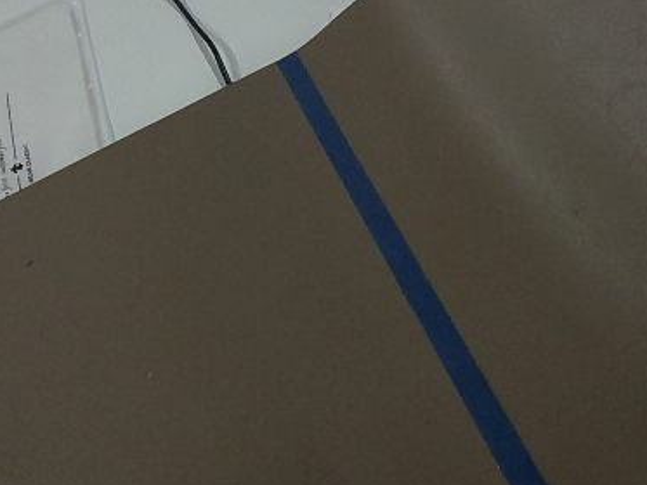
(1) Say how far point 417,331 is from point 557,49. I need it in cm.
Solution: 13.1 cm
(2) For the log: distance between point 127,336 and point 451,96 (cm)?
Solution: 15.7 cm
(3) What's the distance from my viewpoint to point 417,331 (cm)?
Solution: 28.1 cm
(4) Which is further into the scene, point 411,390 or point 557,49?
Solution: point 557,49
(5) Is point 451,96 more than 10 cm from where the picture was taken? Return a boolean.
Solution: true
